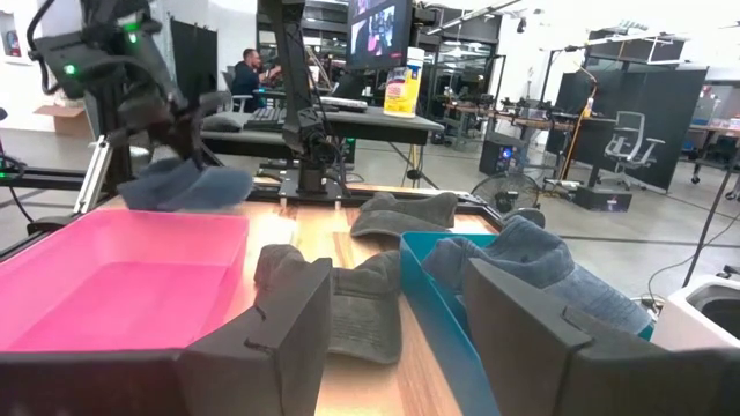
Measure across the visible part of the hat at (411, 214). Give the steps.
True size ≈ 17.0 cm
Opposite edges: (361, 214), (453, 214)
Apparent size = 453 - 361 = 92 px
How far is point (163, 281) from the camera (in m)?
0.44
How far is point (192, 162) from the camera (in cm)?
56.0
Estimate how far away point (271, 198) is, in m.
0.76
